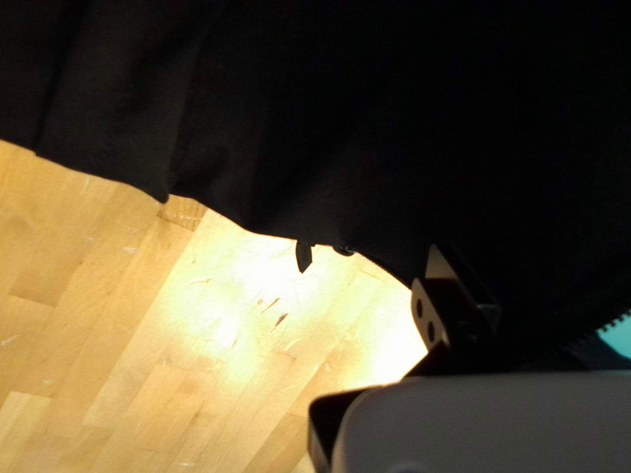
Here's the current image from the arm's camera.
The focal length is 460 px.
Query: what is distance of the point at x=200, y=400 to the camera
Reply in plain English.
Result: The point at x=200, y=400 is at a depth of 37.6 cm.
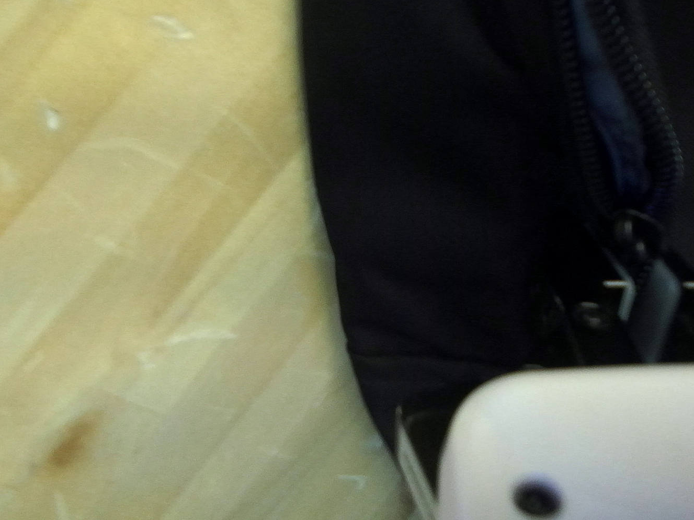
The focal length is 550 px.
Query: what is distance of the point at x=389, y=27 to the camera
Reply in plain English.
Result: The point at x=389, y=27 is at a depth of 18.2 cm.
